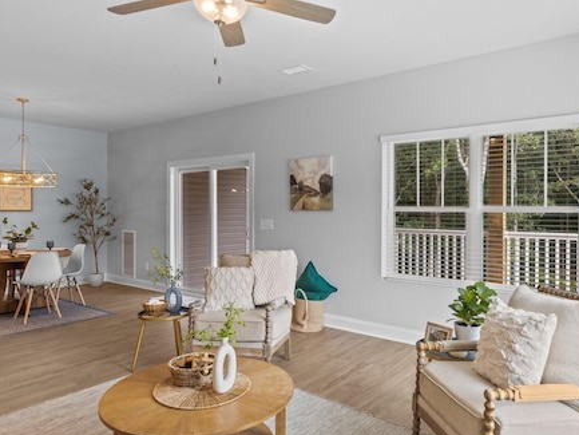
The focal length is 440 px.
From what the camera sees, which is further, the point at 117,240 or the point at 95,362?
the point at 117,240

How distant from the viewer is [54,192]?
7381 mm

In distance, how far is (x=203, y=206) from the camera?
650 centimetres

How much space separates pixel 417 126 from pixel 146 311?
116 inches

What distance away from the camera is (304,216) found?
509 cm

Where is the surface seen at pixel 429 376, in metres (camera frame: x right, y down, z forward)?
(0.73, 0.82, 2.23)

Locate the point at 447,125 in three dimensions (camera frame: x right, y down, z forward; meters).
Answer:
(1.48, -0.86, 3.94)

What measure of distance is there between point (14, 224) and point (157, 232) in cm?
212

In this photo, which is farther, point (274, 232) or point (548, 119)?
point (274, 232)

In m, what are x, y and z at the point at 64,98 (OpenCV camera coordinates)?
(-2.77, -1.48, 5.55)

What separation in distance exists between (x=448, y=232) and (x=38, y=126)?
6.52 meters

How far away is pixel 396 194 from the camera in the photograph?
4395mm

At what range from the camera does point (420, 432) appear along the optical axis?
2.54m

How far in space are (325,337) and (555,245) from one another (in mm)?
2311

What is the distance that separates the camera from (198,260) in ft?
21.8

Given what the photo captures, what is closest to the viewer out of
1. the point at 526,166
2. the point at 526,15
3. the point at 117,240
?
the point at 526,15

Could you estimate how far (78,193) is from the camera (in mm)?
7629

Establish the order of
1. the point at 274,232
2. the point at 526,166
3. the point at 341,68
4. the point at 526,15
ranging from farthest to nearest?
the point at 274,232, the point at 341,68, the point at 526,166, the point at 526,15

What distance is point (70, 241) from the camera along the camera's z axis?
7624 millimetres

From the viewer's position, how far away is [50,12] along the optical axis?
3125 mm

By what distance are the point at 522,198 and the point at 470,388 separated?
7.12 feet

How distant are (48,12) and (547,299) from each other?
12.1ft
